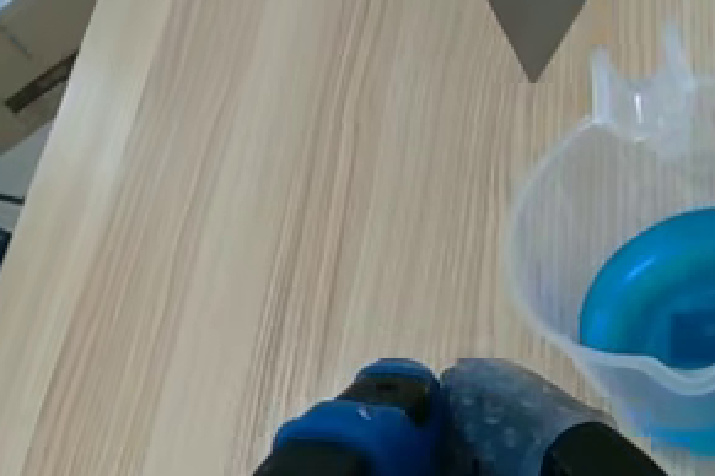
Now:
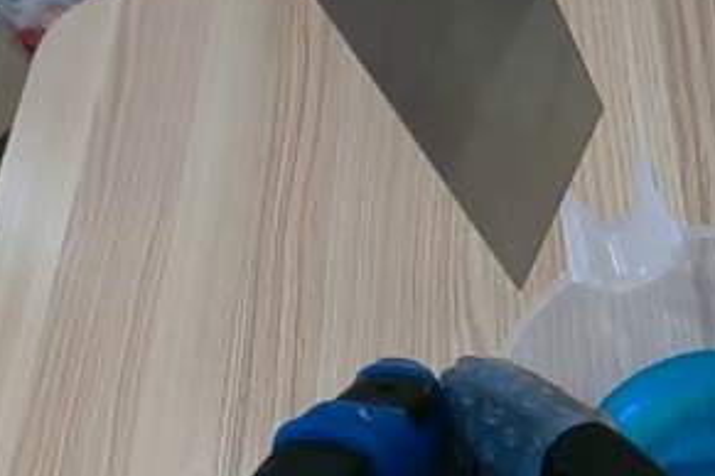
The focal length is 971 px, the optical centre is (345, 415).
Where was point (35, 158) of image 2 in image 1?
[114, 38]
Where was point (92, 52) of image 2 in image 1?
out of view
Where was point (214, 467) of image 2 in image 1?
[260, 316]
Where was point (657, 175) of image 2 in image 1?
[696, 62]
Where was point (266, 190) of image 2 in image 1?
[329, 70]
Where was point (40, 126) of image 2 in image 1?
[120, 8]
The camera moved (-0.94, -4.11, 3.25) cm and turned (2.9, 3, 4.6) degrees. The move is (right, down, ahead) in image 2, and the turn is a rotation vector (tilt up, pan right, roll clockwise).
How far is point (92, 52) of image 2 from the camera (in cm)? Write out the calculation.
In image 1: out of view, so can't triangulate
Depth ~ 63.1 cm
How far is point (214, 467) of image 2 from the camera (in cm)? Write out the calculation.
In image 1: (260, 316)
Lens distortion: small
Corrected for the turn = (260, 316) rotated by (-2.9, -3, -4.6) degrees = (203, 374)
Shift in y = 374 - 467 = -93 px
Pixels from centre = 374 - 415 = -41 px
Depth = (focal length * move down - pixels from centre * move ahead) / shift = (971 * (-4.11) - (-41) * 3.25) / (-93) = (-3990.81 - (-133.25)) / (-93) = -3857.56 / (-93) = 41.5 cm
